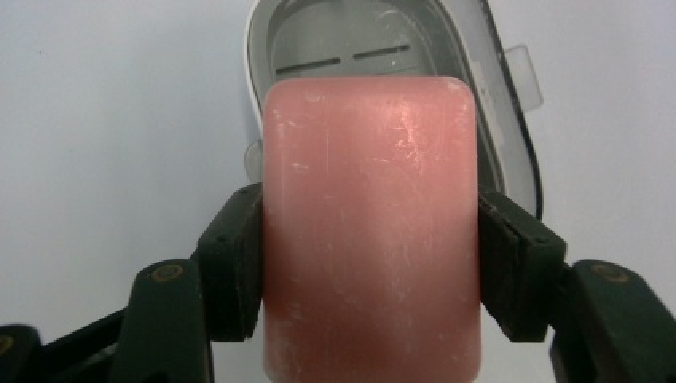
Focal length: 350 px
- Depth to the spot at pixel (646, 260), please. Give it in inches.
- Roughly 6.7 inches from the viewpoint.
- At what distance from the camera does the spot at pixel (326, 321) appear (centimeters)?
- 8.0 centimeters or so.
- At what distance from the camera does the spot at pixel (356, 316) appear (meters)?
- Around 0.080 meters.
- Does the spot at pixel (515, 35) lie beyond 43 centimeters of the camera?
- no
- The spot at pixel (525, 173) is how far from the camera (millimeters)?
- Around 168 millimeters.
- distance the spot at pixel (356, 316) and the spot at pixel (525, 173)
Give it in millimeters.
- About 130 millimeters, straight-line.
